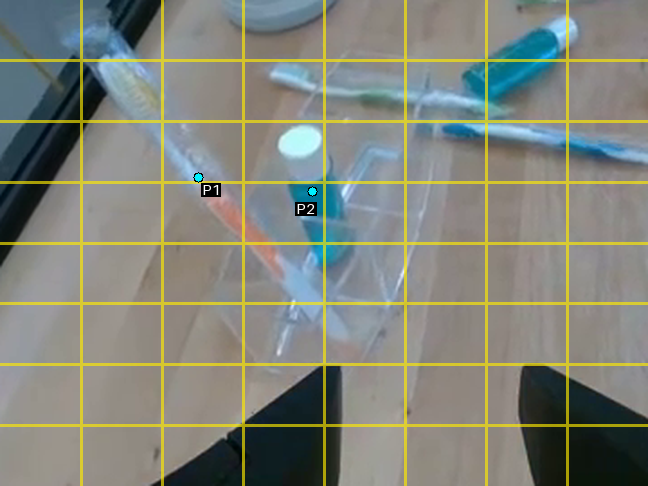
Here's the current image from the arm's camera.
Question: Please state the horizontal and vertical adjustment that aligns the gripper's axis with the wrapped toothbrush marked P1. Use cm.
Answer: Just 9.2 centimeters to the left and 0.9 centimeters up.

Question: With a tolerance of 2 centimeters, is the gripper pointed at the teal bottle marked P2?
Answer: No.

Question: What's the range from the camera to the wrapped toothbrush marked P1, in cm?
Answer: Roughly 27.0 centimeters.

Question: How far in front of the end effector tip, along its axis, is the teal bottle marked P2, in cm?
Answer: The teal bottle marked P2 is 20.4 centimeters ahead.

